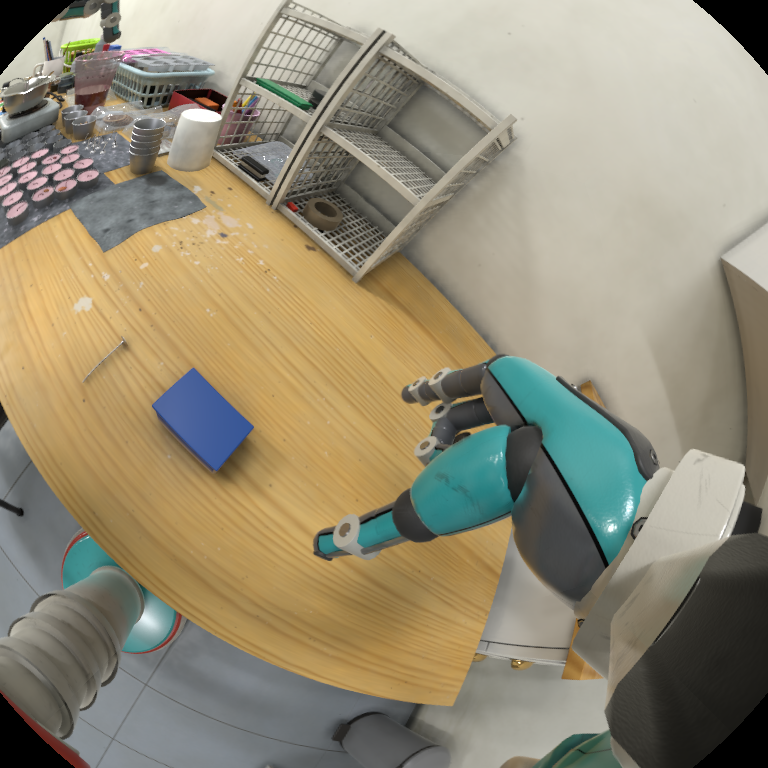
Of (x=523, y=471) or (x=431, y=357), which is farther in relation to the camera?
(x=431, y=357)

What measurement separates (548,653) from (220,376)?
1.805ft

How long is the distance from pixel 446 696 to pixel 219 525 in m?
0.366

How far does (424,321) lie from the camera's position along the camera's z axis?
1.697 feet

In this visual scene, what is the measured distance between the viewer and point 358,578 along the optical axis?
0.260 meters

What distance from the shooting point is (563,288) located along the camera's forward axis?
1.630 feet

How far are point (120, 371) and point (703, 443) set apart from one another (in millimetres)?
1230

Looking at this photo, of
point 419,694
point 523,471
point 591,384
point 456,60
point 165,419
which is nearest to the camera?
point 523,471

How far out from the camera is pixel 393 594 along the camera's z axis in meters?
0.271

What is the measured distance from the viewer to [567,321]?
0.534 metres

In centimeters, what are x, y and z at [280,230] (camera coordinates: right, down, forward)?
(-16.1, -23.9, 40.2)

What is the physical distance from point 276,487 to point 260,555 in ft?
0.222

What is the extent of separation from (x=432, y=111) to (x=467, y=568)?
75.3 cm

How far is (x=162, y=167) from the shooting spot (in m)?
0.302

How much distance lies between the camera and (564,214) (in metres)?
0.408

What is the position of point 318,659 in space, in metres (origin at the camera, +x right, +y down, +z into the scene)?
(-0.063, 0.265, 0.193)

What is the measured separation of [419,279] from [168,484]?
1.788ft

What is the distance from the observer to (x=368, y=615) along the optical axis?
0.244 metres

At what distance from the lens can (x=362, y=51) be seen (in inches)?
7.94

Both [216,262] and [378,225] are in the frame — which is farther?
[378,225]

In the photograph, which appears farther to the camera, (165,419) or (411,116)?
(411,116)

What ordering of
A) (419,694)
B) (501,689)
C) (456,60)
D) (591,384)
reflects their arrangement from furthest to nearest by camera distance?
1. (501,689)
2. (591,384)
3. (456,60)
4. (419,694)

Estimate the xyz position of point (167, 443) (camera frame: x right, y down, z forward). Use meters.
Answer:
(-0.191, 0.053, 0.211)
